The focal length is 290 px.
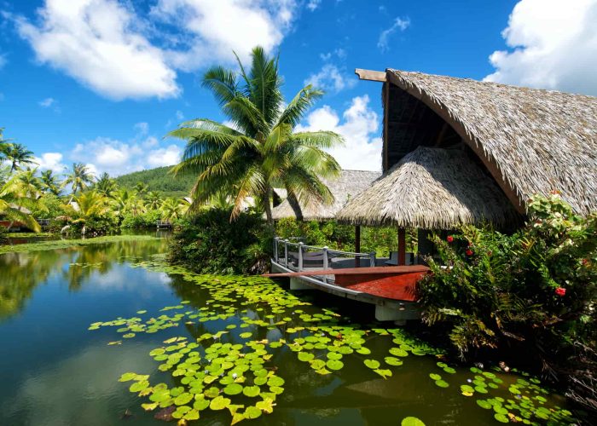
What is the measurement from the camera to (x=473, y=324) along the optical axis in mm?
4281

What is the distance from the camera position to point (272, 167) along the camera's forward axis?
10.0 m

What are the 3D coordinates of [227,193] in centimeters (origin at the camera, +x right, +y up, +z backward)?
(-275, 74, -1140)

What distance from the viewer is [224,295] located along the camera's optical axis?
827 cm

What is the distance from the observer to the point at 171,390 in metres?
3.79

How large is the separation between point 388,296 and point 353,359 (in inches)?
49.7

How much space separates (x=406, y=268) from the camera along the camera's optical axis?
17.2 ft

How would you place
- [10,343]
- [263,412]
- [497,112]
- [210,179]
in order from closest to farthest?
[263,412] < [10,343] < [497,112] < [210,179]

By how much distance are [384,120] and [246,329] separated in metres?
6.47

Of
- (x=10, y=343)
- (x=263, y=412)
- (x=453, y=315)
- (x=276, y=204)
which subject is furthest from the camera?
(x=276, y=204)

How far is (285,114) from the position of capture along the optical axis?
11.2 m

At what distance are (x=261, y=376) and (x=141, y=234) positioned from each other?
2968 cm

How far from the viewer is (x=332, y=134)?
414 inches

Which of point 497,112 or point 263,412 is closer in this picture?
point 263,412

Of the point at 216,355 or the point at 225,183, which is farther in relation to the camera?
the point at 225,183

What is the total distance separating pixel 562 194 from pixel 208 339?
22.4 ft

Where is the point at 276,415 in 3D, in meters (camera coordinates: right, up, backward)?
(-0.25, -2.36, -3.43)

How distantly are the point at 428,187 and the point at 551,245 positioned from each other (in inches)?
94.4

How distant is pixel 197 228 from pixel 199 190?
6.12 ft

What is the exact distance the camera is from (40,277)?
10.7 m

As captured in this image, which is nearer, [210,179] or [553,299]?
[553,299]

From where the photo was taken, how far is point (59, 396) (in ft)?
12.6

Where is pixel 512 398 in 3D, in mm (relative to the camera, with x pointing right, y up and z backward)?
(2658, -2308, -3666)
